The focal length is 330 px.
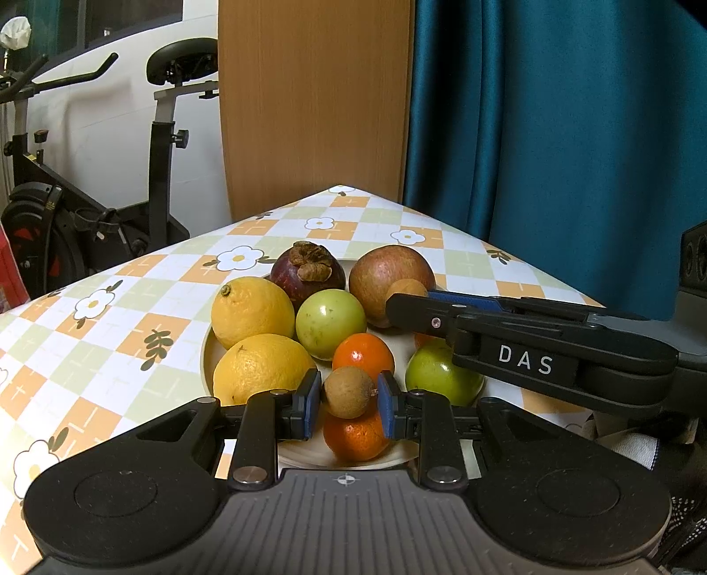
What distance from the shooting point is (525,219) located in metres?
0.449

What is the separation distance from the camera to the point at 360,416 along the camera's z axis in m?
0.141

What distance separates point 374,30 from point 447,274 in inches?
15.63

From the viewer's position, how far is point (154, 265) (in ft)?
1.091

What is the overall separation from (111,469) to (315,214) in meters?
0.426

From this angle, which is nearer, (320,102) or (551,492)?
(551,492)

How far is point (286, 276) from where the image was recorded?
225mm

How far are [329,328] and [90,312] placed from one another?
0.258 m

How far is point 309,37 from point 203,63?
0.339 metres

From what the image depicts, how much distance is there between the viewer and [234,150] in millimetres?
464

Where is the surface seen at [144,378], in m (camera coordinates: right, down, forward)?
(-0.149, 0.057, 0.200)

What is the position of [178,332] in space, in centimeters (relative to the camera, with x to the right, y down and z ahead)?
(-14.0, 2.7, 24.2)

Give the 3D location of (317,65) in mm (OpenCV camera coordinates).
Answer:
(-51, -348, 404)

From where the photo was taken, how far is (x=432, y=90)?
0.457 m

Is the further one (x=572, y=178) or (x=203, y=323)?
(x=572, y=178)

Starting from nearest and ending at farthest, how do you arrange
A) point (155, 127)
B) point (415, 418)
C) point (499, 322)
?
point (415, 418)
point (499, 322)
point (155, 127)

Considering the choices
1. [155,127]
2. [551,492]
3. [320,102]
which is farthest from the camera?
[155,127]

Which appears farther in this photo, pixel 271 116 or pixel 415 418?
pixel 271 116

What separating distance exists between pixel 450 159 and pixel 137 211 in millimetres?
820

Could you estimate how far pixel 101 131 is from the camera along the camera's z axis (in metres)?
0.837

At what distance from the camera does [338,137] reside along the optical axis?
48.3 centimetres

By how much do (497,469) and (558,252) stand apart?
451 mm

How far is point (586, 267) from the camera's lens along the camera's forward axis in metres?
0.366
